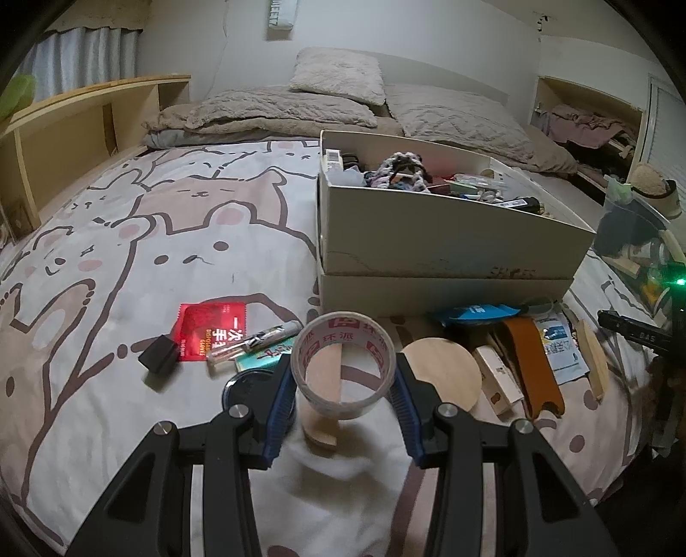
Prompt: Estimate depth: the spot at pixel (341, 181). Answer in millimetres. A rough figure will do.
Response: around 238 mm

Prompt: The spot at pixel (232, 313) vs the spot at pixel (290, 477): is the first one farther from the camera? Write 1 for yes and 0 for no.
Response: 1

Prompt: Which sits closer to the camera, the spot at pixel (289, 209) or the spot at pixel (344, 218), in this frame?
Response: the spot at pixel (344, 218)

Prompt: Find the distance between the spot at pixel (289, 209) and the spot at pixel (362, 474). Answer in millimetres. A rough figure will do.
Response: around 360 mm

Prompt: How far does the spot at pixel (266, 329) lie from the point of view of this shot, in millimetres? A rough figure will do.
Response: around 214 mm

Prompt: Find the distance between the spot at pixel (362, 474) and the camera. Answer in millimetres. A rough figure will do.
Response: around 131 mm

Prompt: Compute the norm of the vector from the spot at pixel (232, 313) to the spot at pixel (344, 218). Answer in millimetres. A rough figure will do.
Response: around 128 mm

